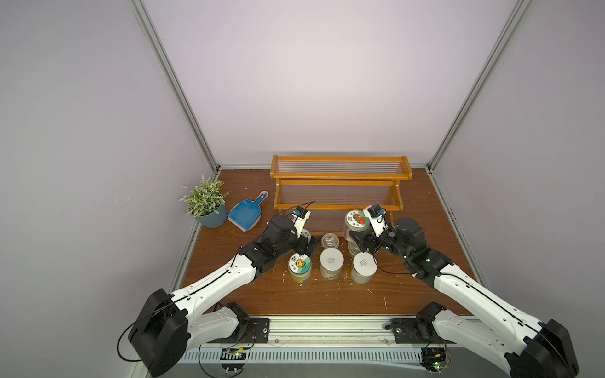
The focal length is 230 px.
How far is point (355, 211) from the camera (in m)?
0.790
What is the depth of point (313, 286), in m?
0.843
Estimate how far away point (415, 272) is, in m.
0.575
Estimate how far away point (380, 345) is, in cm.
72.9
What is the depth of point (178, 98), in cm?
93.7
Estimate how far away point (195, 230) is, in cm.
105.6
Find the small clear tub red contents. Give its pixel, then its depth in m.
(329, 240), 0.894 m
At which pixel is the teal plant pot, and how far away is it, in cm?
(215, 219), 91.5 cm
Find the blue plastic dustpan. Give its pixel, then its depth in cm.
(245, 214), 104.8 cm
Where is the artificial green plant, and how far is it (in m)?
(204, 197), 0.890 m
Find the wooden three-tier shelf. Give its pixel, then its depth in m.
(317, 185), 0.959 m
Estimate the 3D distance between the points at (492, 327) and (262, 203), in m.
0.871
